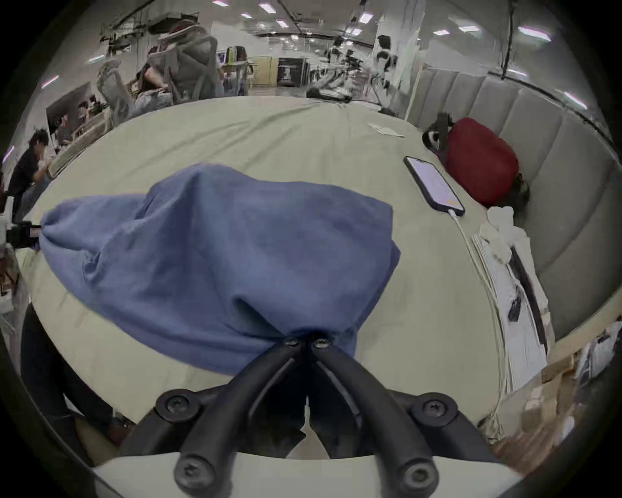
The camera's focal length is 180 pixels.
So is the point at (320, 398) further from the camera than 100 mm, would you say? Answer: no
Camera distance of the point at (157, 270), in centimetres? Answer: approx. 10.2 cm
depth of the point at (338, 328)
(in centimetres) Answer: approx. 9.3 cm
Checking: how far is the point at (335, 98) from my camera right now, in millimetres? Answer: approx. 2636 mm
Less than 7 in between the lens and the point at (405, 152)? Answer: no
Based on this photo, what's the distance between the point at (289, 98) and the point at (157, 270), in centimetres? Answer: approx. 92.0 cm
